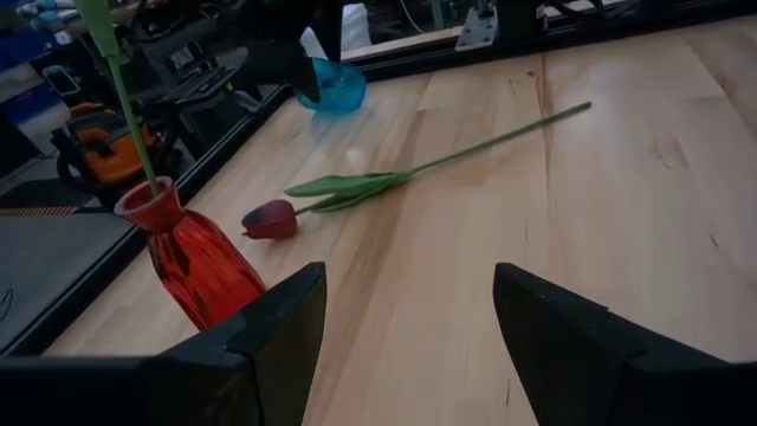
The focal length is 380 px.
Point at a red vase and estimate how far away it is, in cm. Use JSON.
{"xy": [194, 257], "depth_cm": 24.5}
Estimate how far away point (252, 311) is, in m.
0.074
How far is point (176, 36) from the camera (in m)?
2.903
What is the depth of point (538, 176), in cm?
30.2
